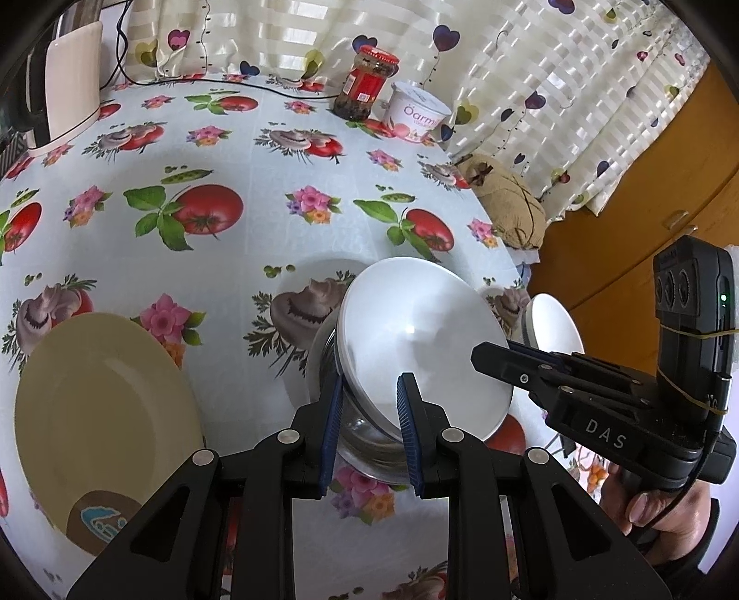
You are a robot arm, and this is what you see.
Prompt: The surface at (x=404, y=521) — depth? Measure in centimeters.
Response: 16.3

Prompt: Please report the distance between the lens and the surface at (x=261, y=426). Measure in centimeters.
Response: 16.1

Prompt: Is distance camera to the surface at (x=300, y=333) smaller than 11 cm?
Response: No.

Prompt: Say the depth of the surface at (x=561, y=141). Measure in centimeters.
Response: 60.4

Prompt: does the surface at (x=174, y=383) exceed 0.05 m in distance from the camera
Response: Yes.

